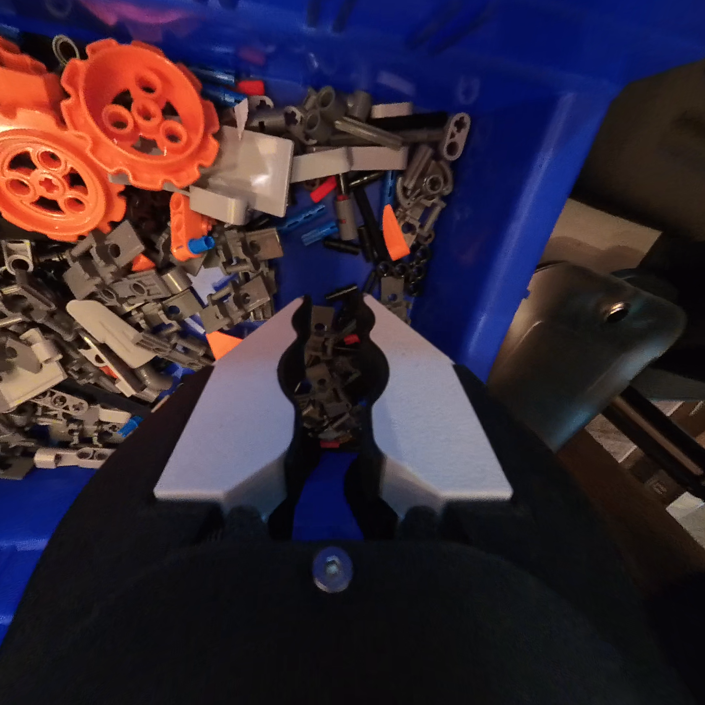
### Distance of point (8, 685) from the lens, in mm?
Roughly 42 mm.

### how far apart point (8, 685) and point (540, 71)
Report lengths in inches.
Roughly 5.7 in.

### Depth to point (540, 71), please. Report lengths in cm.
Roughly 8.0 cm.

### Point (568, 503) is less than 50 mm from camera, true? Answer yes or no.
No.

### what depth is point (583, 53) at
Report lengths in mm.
Roughly 71 mm.

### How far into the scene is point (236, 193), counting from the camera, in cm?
Roughly 11.1 cm.

